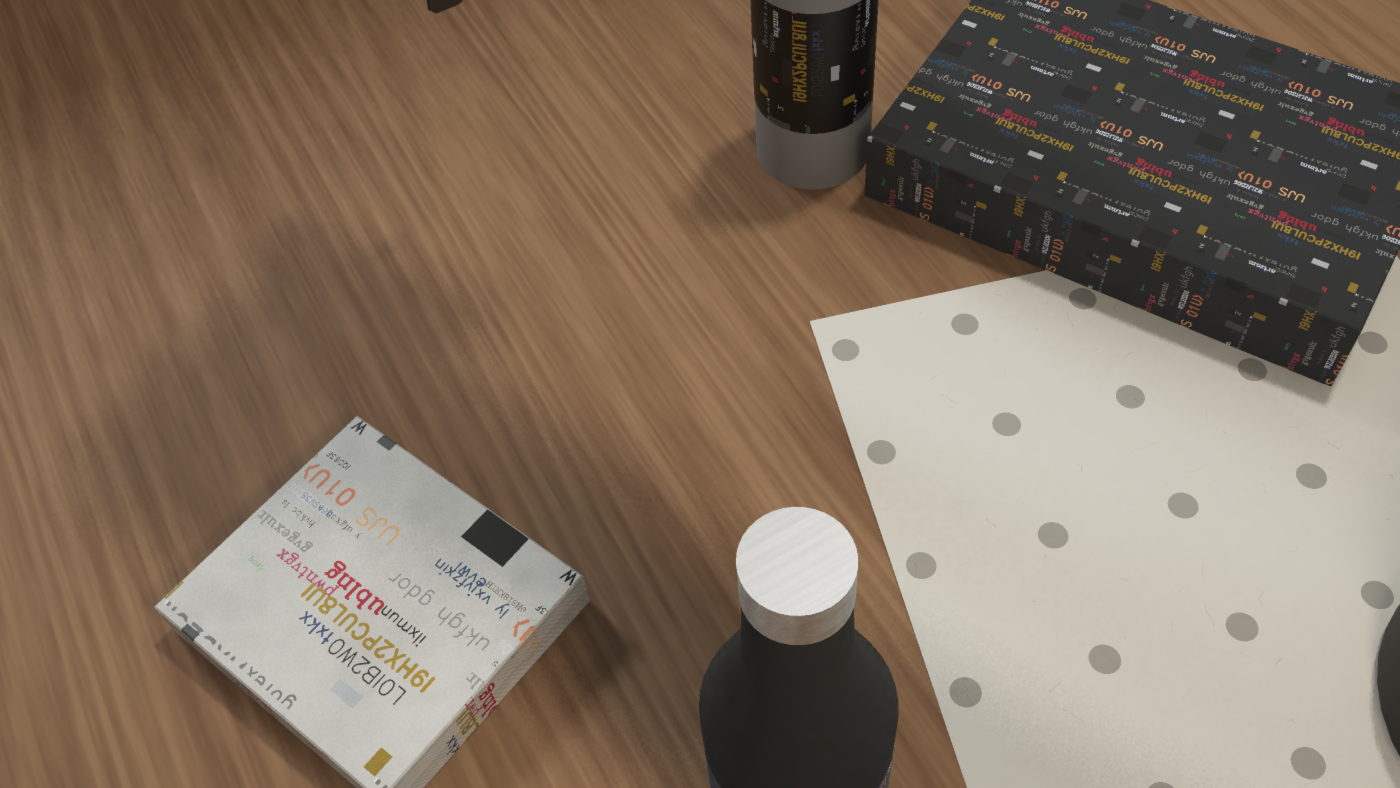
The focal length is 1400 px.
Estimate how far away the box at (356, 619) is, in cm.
56.5
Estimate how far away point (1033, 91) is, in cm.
68.9
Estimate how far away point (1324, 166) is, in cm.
65.0
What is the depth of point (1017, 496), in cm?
61.1
